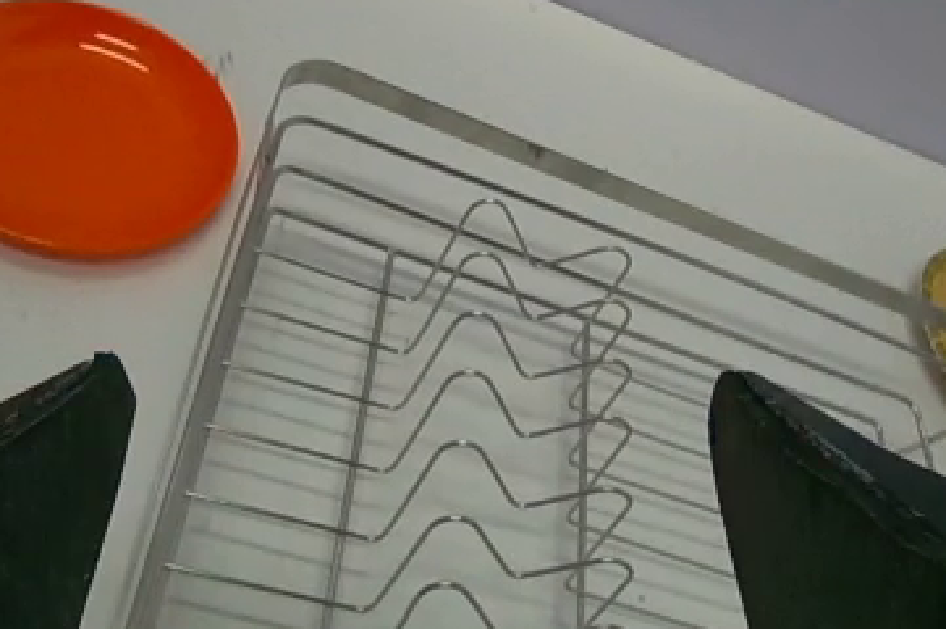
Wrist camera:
the dish rack located at (486, 418) forward separation from the gripper tips along the approach axis	18.1 centimetres
the dish rack located at (486, 418) left or right of hand	Right
